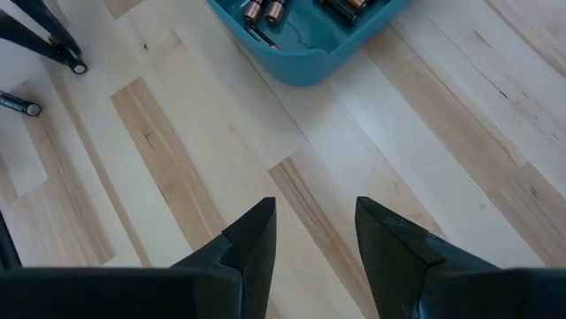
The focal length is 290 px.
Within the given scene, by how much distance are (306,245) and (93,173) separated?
20.7cm

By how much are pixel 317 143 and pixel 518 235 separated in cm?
16.6

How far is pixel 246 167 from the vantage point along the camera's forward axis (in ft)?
0.817

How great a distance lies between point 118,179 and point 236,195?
0.370 feet

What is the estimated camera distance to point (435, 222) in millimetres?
221

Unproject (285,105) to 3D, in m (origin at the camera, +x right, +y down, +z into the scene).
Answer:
(-0.002, -0.052, 0.256)

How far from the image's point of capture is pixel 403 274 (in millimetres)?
68

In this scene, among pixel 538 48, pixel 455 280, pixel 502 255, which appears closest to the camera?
pixel 455 280

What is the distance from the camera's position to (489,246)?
213 mm

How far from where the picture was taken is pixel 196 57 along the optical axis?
27.6 cm

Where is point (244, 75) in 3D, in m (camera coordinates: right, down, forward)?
(-0.039, -0.081, 0.266)

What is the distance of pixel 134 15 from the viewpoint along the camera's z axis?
0.965 feet

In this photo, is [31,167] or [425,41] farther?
[31,167]

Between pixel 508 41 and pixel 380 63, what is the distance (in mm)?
108

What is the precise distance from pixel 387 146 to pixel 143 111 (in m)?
0.225

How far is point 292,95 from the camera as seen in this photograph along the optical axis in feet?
0.843

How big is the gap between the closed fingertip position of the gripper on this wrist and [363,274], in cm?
13.9

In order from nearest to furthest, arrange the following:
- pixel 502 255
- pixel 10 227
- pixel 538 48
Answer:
pixel 502 255
pixel 538 48
pixel 10 227

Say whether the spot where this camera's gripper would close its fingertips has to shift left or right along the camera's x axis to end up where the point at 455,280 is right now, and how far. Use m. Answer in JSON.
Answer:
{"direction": "right", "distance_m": 0.019}

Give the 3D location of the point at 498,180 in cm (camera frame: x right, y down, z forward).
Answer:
(16.4, 1.3, 22.1)

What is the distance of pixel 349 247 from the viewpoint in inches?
8.89

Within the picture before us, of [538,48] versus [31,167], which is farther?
[31,167]

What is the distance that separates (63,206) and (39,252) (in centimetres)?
4.4

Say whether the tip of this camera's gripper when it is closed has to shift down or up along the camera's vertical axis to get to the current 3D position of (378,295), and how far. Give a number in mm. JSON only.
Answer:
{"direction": "down", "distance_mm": 20}

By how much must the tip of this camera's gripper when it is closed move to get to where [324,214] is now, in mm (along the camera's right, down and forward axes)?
(20, 23, 124)

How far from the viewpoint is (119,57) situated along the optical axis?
28.6cm

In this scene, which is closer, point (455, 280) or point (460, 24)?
point (455, 280)
